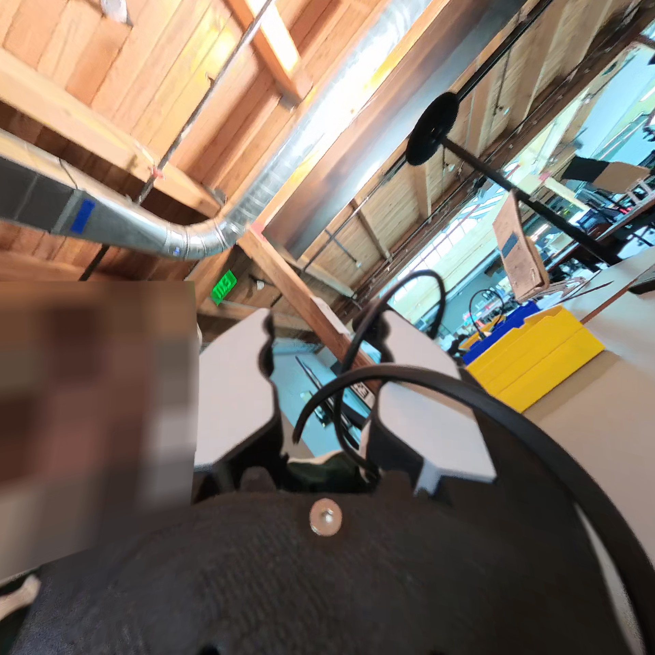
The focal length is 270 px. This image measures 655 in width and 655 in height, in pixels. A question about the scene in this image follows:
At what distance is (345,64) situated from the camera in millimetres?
1903

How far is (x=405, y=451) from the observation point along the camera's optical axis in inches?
2.70

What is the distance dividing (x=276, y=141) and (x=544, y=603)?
8.343 feet

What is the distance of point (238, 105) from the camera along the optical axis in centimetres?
233.8

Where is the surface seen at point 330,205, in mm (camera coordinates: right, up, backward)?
(24, 1138, -2572)

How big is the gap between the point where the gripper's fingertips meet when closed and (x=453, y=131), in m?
5.941

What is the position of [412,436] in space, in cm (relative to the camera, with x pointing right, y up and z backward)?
(2.2, -2.8, -7.0)

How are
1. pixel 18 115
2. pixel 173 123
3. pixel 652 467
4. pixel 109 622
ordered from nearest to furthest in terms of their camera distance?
pixel 109 622 < pixel 652 467 < pixel 18 115 < pixel 173 123

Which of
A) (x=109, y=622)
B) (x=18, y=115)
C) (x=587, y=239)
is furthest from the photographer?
(x=18, y=115)

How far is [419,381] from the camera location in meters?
0.084

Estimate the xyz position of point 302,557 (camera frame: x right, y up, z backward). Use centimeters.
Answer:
(-0.4, -3.8, -4.5)

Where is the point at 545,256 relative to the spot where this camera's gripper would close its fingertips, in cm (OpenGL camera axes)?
(371.9, 121.1, -453.9)

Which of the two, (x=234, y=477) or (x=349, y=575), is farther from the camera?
(x=234, y=477)

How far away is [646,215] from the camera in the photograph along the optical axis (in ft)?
6.878

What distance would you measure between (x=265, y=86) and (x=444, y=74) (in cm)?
149.4

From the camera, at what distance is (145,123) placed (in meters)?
2.020

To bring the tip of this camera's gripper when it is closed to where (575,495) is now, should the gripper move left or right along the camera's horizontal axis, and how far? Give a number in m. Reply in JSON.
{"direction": "right", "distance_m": 0.054}

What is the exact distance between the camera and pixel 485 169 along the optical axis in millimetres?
1568

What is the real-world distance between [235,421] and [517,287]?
1586 millimetres

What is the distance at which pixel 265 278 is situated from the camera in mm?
4377

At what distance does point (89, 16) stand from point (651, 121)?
3.189 m

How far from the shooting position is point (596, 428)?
0.329 m

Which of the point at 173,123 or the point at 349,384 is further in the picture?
the point at 173,123

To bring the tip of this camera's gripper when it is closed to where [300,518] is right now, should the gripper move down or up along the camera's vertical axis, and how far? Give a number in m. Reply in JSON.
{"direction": "down", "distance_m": 0.042}

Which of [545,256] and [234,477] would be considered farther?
[545,256]

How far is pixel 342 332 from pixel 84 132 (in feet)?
6.568
